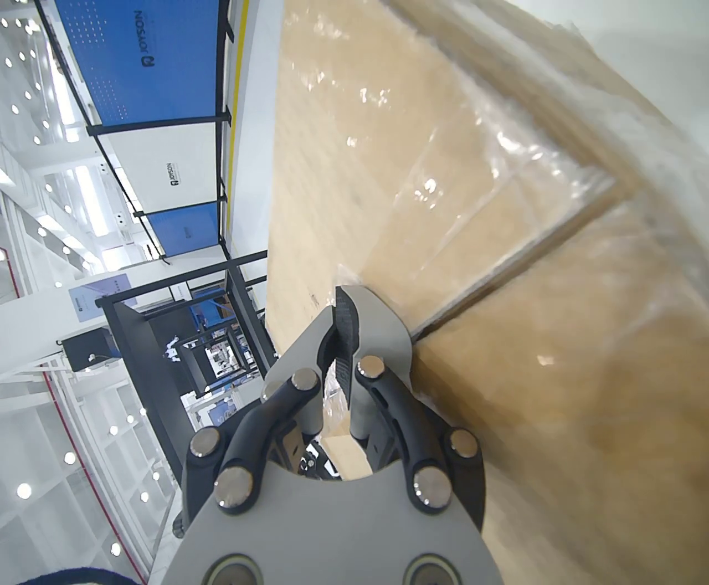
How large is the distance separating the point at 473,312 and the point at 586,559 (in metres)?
0.073

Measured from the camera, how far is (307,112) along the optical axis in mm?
102

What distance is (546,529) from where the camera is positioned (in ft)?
0.239

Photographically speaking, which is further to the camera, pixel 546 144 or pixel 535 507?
pixel 535 507

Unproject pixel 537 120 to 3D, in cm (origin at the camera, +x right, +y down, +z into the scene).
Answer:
(3.6, -3.2, 4.6)

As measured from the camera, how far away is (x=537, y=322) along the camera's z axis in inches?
2.36

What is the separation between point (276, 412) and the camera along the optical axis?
0.072 m

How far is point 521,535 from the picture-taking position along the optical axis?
0.081m

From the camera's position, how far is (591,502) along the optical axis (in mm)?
60

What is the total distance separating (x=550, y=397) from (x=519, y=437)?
19 mm

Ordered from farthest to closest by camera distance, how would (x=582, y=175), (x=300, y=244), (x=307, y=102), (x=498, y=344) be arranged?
(x=300, y=244) → (x=307, y=102) → (x=498, y=344) → (x=582, y=175)

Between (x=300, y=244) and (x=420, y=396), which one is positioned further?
(x=300, y=244)

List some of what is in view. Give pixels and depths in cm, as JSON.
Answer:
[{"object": "glossy tape", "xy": [443, 183], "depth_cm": 6.7}]

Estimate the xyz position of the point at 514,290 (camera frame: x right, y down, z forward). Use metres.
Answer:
(0.040, -0.001, 0.062)

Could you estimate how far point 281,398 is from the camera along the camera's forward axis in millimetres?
77

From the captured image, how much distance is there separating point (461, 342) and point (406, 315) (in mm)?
21

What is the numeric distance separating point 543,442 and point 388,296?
62mm

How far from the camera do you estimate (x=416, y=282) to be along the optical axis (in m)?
0.087
